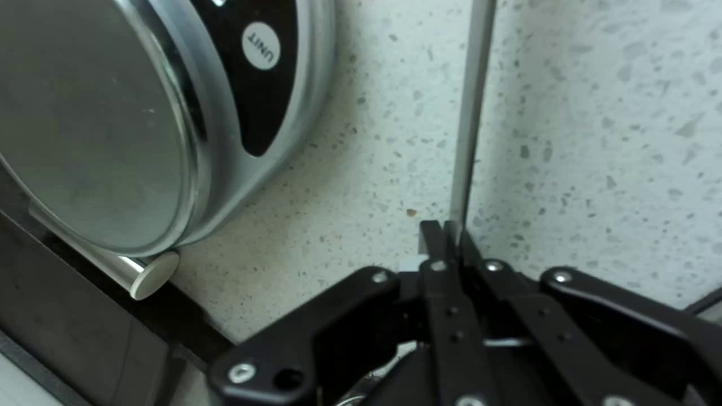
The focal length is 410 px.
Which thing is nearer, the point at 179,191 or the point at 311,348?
the point at 311,348

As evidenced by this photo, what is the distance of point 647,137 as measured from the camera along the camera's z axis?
12.8cm

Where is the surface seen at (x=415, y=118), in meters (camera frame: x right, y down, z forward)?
(0.019, -0.032, 0.155)

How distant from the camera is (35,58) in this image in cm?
16.4

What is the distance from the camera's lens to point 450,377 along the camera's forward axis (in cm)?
7.5

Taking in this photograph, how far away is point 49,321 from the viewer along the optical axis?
32.1cm

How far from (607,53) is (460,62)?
4.3 centimetres

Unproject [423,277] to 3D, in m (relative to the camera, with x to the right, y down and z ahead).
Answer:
(0.018, 0.022, 0.124)

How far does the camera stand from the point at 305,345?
93 mm

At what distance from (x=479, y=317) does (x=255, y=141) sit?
103 millimetres

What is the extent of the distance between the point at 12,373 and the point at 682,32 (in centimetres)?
61.1

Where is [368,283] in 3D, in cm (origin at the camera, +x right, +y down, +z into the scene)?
(0.1, 2.3, 11.8)

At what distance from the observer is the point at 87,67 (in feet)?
0.51

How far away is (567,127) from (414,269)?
0.07m

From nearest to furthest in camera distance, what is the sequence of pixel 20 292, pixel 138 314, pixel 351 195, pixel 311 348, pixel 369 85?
1. pixel 311 348
2. pixel 369 85
3. pixel 351 195
4. pixel 138 314
5. pixel 20 292

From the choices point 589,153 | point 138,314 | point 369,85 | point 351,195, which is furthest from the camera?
point 138,314

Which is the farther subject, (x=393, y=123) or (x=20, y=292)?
(x=20, y=292)

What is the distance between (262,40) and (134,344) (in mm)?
240

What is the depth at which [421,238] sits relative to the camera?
159mm

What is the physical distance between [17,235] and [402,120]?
0.28m

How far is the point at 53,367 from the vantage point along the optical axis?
1.199 feet

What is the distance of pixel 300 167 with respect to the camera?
0.613 ft

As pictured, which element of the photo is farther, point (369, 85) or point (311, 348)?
point (369, 85)
